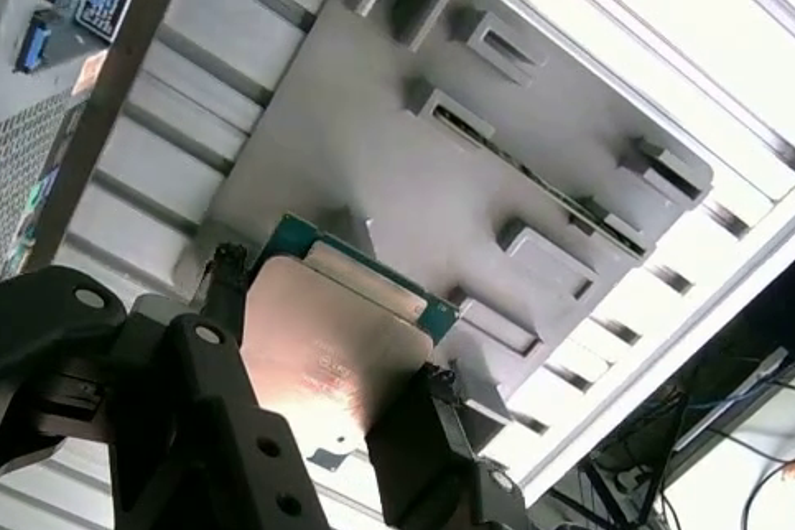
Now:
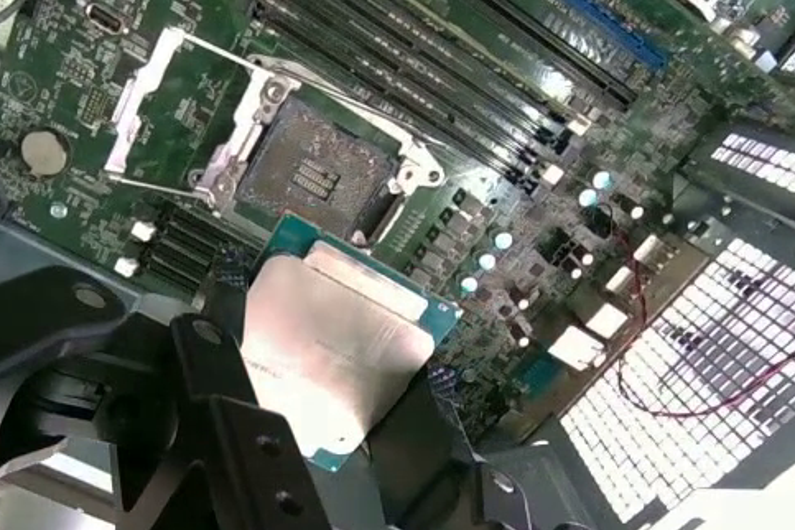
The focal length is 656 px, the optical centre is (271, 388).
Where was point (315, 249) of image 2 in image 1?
moved
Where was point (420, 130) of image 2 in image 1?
out of view
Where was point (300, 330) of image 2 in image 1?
moved
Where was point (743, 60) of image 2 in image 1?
out of view
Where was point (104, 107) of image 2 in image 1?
out of view
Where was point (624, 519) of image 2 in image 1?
out of view
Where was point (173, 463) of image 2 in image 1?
on the gripper
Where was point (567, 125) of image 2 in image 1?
out of view
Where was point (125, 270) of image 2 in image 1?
out of view
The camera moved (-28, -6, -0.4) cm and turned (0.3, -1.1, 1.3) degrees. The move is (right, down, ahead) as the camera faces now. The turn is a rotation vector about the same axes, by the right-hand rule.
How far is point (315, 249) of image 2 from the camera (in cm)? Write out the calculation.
Same point in image 1: it moved, so can't triangulate
Depth by eye ≈ 13.2 cm
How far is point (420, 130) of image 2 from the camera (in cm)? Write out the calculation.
Same point in image 1: out of view, so can't triangulate
Depth by eye ≈ 29.1 cm
